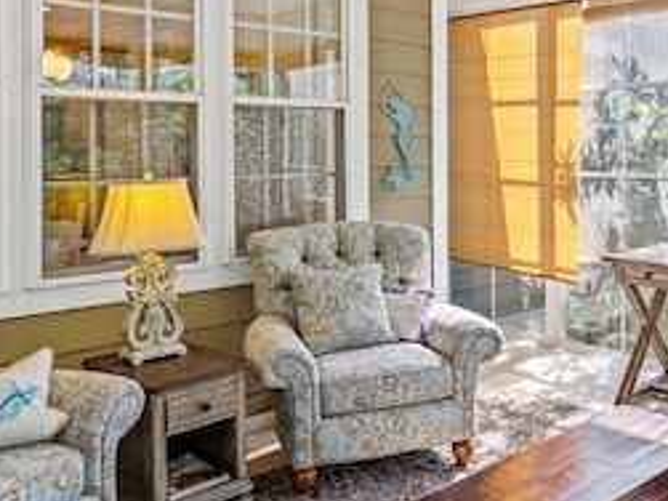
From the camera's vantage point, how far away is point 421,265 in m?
3.89

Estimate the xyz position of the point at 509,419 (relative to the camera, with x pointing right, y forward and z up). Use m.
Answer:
(0.87, 3.87, -0.81)

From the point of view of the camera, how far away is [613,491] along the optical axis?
214cm

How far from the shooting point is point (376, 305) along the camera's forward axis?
3.58 metres

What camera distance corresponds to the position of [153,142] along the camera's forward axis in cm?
360

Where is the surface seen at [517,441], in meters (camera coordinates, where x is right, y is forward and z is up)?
(0.85, 3.61, -0.85)

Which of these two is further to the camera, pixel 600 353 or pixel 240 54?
pixel 600 353

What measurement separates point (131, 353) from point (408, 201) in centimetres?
186

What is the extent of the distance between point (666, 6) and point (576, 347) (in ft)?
7.32

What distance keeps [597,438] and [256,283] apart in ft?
5.72

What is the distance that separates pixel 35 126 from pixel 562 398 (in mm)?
2838

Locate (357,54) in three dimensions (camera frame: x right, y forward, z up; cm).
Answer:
(14, 417, 106)

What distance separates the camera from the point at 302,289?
3.54 meters

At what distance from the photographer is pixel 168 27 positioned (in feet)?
11.8

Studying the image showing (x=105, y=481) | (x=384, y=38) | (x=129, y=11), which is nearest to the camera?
(x=105, y=481)

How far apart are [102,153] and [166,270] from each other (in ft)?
2.03

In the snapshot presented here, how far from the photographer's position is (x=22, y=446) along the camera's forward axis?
8.81ft

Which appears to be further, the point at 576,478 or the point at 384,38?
the point at 384,38

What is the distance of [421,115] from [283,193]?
99 centimetres

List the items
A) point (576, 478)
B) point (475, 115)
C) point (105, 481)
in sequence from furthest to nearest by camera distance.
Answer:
point (475, 115) → point (105, 481) → point (576, 478)

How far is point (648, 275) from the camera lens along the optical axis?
376 cm

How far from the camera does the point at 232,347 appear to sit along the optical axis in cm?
392

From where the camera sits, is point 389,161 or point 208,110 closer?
point 208,110
